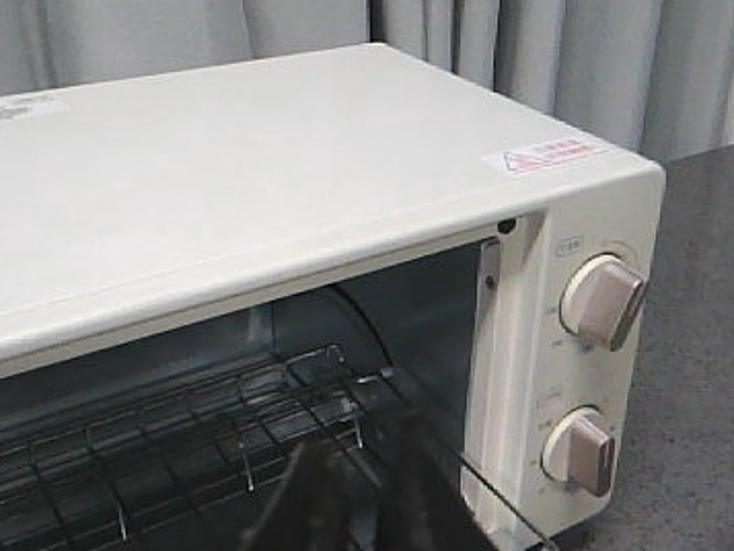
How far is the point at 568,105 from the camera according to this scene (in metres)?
0.892

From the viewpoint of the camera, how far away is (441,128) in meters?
0.422

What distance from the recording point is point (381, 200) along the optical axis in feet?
1.169

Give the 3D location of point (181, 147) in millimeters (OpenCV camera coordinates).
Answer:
(-73, -51, 396)

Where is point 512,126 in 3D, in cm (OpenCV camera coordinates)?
(6.2, -6.3, 42.6)

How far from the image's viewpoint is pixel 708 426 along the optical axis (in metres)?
0.579

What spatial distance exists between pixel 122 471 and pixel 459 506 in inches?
16.34

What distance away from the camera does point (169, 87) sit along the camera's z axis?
46.0cm

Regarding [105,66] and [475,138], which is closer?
[475,138]

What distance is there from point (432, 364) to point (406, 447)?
0.342 metres

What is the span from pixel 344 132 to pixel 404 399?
5.28 inches

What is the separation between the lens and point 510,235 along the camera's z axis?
36.7 cm

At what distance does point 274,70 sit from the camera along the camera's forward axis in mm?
487

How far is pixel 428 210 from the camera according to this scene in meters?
0.350

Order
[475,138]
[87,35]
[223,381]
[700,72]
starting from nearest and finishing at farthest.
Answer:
[475,138]
[223,381]
[87,35]
[700,72]

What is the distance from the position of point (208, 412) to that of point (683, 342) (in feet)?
1.027

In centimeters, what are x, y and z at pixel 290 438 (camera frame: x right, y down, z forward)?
(-3.9, 8.3, 51.8)

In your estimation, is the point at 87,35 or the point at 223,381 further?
the point at 87,35

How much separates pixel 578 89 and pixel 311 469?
826mm

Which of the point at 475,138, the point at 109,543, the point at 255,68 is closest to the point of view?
the point at 475,138

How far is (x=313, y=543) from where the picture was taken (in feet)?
0.290

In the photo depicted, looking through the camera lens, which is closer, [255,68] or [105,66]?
[255,68]

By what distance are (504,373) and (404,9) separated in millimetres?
402
